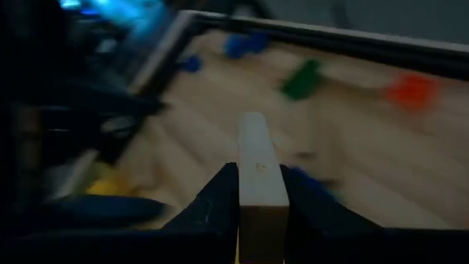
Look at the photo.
Query: How wide does the small blue block at 235,46 measure, in inches? Digits only.
Result: 1.6
